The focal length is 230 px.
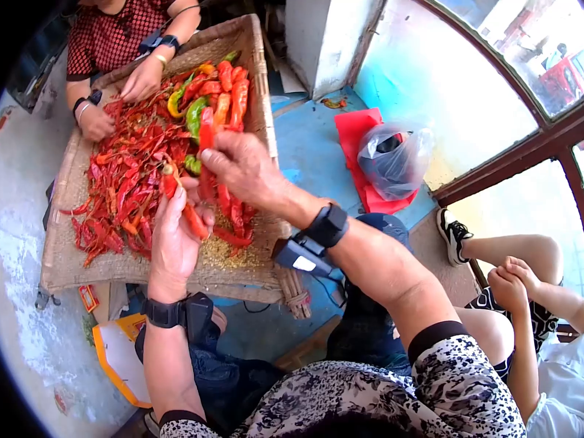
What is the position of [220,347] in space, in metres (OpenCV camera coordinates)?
(-0.266, 0.449, 0.671)

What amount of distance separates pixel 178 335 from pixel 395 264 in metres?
0.29

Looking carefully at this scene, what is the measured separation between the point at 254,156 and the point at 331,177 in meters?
0.64

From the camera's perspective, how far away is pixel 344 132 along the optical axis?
2.596 ft

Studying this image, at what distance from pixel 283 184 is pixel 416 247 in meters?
0.72

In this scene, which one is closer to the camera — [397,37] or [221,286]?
[221,286]

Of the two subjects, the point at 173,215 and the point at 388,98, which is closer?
the point at 173,215

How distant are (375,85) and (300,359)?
3.540ft

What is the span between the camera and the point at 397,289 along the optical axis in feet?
0.78

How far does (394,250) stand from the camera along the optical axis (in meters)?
0.24

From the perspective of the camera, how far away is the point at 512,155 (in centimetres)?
38.8

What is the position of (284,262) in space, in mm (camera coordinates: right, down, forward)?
(-9, 48, 245)

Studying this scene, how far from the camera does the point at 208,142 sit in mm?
232

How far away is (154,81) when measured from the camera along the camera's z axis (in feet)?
1.06

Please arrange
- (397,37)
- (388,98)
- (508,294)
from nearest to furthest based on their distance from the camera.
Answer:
(508,294) → (397,37) → (388,98)

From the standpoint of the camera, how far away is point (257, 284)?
0.34 metres

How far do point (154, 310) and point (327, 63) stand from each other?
2.937ft

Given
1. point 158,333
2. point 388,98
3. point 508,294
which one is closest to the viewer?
point 158,333

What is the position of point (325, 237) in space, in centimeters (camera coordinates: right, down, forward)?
(3.5, 1.9, 23.7)

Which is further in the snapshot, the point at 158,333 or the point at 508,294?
the point at 508,294

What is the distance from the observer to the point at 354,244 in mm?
242

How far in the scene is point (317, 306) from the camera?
0.70m

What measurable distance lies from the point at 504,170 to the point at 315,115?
0.76m
